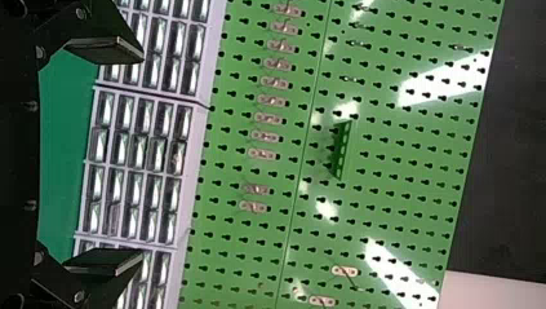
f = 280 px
Question: Can you tell how far point 75,141 is from the camera?
a) 2.040 m b) 0.297 m c) 1.073 m d) 0.565 m
Answer: d

Question: Along the viewing direction, how far away is point 418,119?
a) 0.419 m b) 0.799 m
Answer: b

Question: What's the camera's distance to point 464,100?
a) 0.804 m b) 0.349 m c) 0.530 m d) 0.230 m
Answer: a

